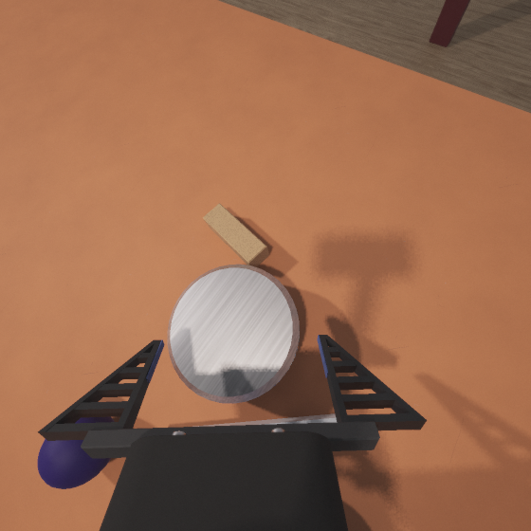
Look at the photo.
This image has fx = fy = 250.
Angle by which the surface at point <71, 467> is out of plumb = 54 degrees
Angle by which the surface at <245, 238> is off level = 0 degrees
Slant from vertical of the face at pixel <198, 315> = 90 degrees
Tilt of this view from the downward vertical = 21 degrees
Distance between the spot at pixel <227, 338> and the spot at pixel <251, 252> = 0.07 metres
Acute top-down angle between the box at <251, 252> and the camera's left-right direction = 46 degrees
